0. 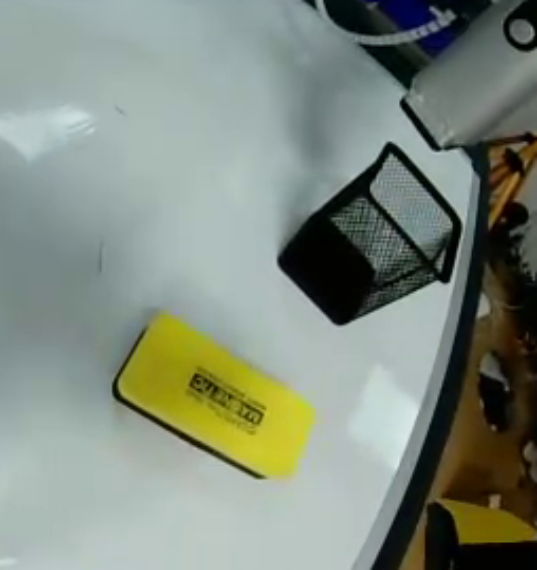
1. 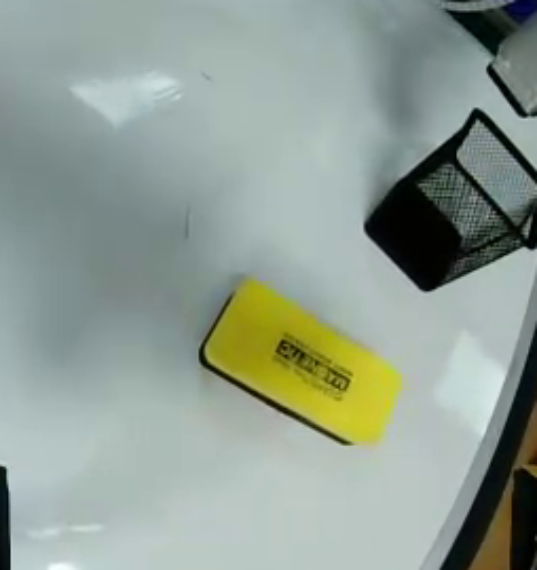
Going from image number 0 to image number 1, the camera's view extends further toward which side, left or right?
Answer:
Left
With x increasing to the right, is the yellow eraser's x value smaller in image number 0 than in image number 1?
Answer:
Yes
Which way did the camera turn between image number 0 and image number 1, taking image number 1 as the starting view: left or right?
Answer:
Right
